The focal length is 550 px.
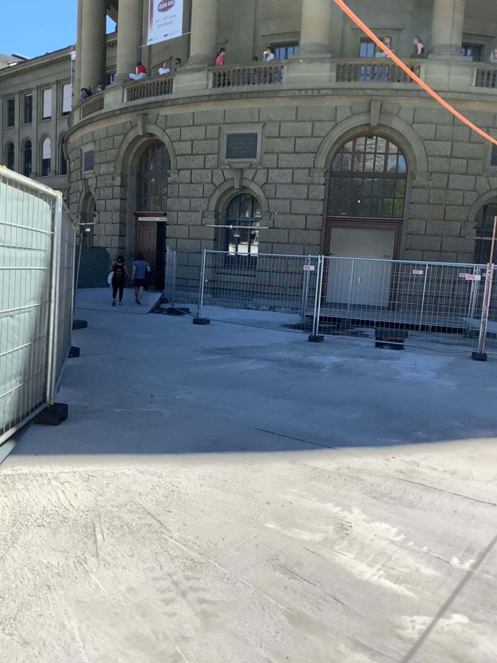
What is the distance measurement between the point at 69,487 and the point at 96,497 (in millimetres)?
230

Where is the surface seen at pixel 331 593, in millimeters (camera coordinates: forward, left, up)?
(2561, -381, -1227)

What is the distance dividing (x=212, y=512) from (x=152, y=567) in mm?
681

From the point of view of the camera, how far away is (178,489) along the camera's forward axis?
3.58 m

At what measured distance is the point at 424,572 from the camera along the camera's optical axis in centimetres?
280

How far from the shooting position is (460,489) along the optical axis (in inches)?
155

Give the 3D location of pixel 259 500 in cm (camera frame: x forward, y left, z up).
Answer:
(352, -6, -109)

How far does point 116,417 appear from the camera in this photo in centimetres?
481

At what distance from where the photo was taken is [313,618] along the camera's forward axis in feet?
7.76

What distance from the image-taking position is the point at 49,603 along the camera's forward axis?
7.56 ft

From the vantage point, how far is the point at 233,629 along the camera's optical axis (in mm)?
2256

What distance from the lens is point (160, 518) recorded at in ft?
10.3

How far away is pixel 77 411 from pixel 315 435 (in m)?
2.11

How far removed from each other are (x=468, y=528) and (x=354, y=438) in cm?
164

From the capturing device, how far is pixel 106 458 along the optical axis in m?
4.05

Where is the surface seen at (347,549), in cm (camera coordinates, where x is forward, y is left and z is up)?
(297, -53, -119)
